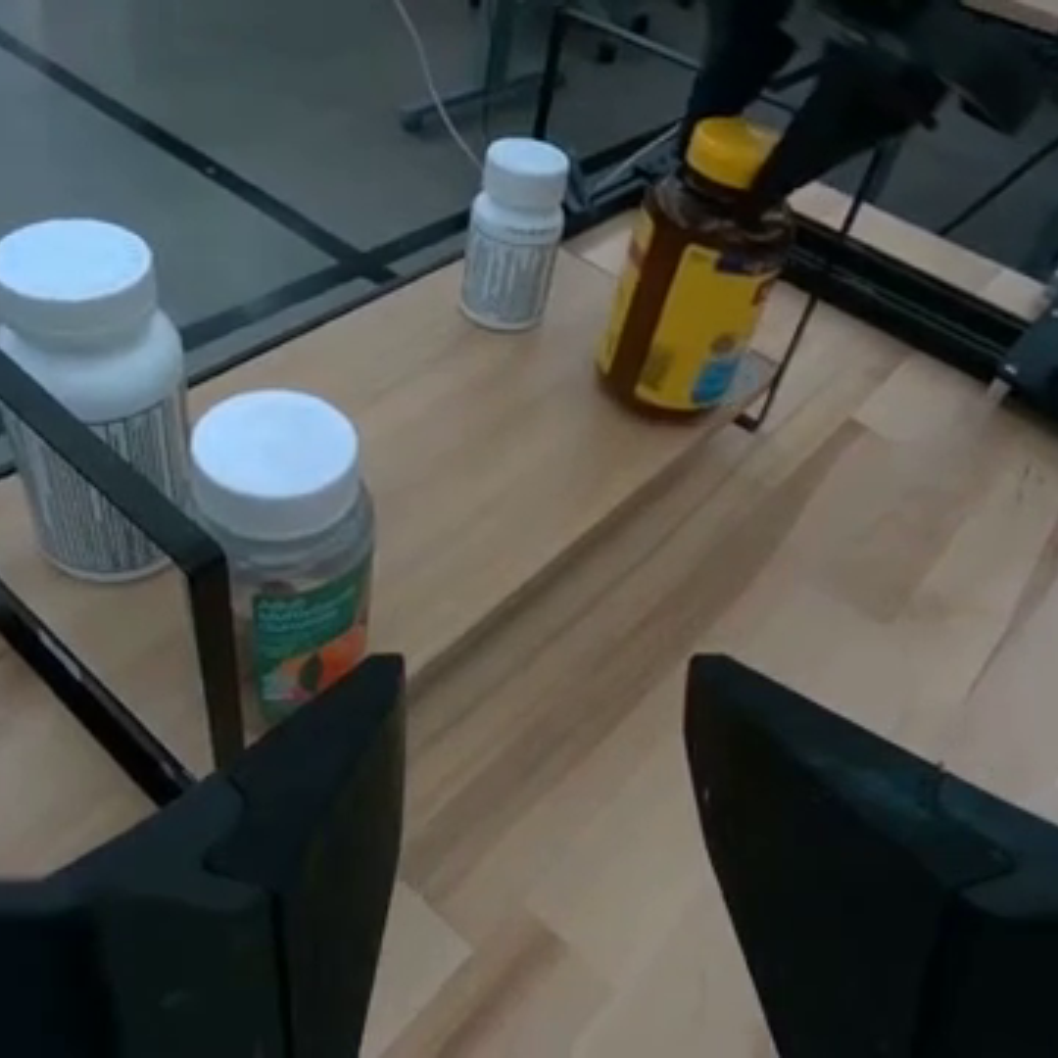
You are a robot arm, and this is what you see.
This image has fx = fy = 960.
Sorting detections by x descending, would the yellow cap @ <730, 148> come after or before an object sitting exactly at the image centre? before
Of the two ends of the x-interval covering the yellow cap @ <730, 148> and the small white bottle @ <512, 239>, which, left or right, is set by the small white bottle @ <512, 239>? left
